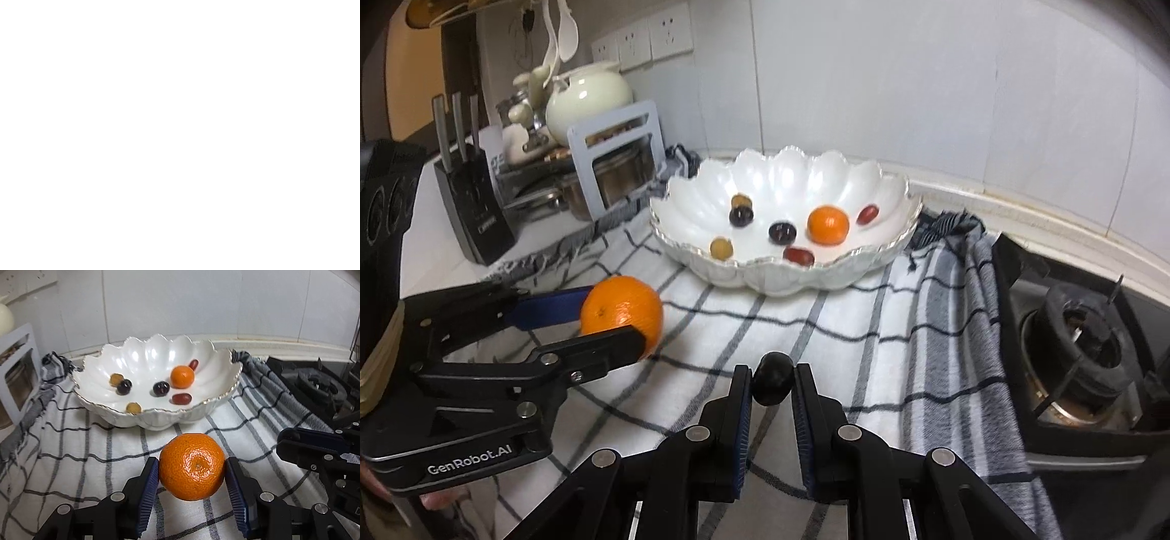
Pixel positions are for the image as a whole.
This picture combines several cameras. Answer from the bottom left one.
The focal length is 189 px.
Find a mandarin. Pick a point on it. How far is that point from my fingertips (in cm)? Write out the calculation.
Where the fingertips would meet: at (191, 462), depth ≈ 13.1 cm
Mandarin: at (192, 471), depth ≈ 10.8 cm
Ahead = object depth − fingertip depth = 10.8 − 13.1 = -2.3 cm
Right of the fingertips ≈ 0.1 cm
Down from the fingertips ≈ -0.1 cm
Total distance = √(ahead² + right² + down²) = √((-2.3)² + 0.1² + (-0.1)²) = 2.3 cm
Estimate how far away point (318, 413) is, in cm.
24.3
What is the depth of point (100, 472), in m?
0.205
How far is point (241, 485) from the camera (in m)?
0.088
